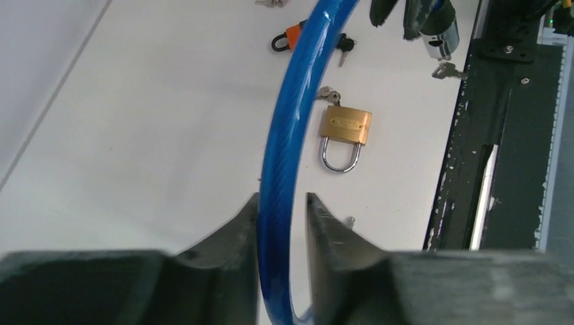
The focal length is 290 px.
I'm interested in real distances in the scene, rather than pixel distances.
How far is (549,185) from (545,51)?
0.201 metres

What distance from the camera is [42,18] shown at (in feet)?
1.759

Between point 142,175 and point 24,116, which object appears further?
point 24,116

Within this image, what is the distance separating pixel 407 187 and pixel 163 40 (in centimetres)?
51.6

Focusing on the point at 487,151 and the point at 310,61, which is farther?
the point at 487,151

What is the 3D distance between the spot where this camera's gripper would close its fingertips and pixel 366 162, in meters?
0.298

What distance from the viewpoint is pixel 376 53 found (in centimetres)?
47.2

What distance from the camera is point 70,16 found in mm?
577

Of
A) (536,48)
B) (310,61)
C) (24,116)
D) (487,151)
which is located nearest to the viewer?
(310,61)

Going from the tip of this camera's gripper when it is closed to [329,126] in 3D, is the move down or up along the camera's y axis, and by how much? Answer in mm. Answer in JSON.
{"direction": "up", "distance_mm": 72}

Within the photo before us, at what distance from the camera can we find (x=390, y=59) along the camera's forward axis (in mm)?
465

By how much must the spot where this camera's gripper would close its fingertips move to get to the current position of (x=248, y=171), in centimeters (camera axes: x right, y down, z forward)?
(-6.0, -0.5, 30.3)

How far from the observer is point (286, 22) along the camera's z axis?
1.708 feet

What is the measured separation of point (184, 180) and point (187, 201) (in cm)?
3.5

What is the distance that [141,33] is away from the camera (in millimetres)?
577

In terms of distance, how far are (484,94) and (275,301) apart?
454mm

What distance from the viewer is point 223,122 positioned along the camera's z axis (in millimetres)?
485

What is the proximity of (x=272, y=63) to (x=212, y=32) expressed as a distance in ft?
0.475

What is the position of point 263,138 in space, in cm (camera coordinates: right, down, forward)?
(-4.0, -4.0, 46.4)

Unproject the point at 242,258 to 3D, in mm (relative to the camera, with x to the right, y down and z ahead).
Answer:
(-12, 25, 76)

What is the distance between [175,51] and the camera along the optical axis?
0.548m

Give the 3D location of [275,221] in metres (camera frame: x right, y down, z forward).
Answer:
(-0.004, 0.019, 0.096)

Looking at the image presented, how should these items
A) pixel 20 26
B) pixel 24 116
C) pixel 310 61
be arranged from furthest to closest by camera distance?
pixel 24 116 → pixel 20 26 → pixel 310 61

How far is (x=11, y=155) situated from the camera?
1.782 feet

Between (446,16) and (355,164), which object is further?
(355,164)

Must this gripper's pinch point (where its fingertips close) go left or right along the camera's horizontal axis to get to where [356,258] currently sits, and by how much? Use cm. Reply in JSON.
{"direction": "right", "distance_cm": 1.8}
